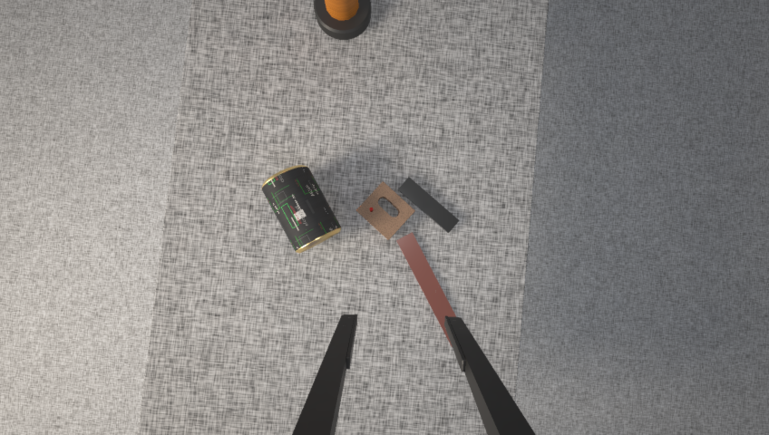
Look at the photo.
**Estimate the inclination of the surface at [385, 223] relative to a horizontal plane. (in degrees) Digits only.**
0

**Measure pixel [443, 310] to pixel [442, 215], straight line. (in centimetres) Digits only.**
15.0

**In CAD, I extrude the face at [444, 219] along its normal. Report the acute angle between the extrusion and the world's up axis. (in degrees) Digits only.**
0

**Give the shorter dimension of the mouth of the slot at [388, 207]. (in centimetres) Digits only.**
1.6

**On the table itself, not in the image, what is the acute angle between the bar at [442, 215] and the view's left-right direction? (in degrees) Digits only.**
41

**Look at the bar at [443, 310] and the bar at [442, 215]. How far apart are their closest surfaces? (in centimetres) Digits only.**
3.6

